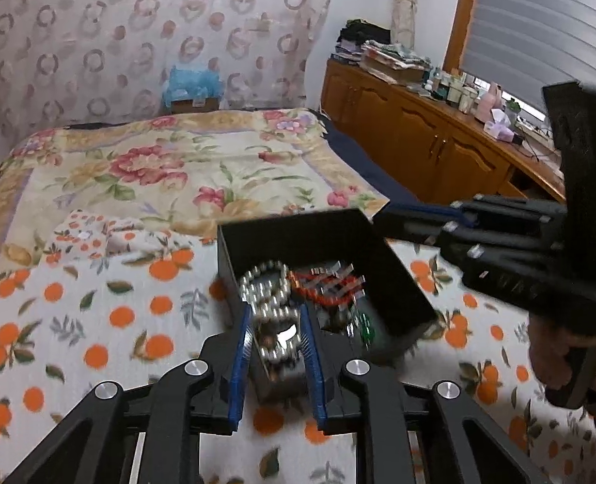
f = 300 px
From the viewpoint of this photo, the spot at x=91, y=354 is 7 inches away.
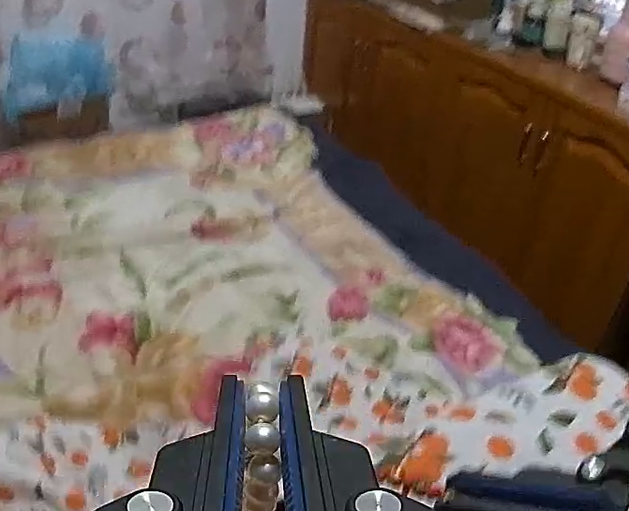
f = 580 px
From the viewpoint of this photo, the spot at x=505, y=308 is 38 inches away.
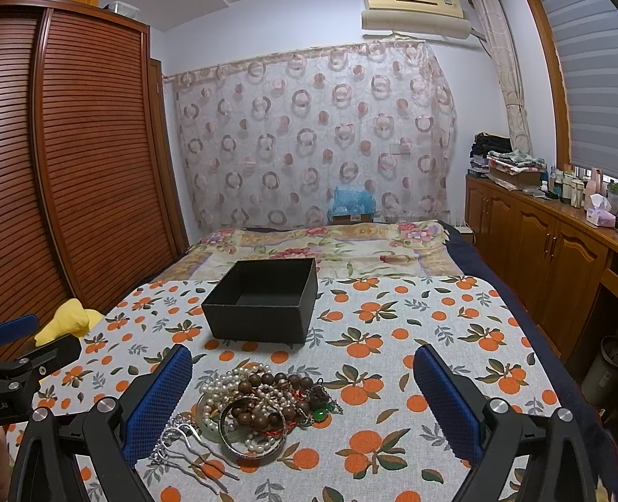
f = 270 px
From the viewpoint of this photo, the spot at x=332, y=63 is 70 inches away.
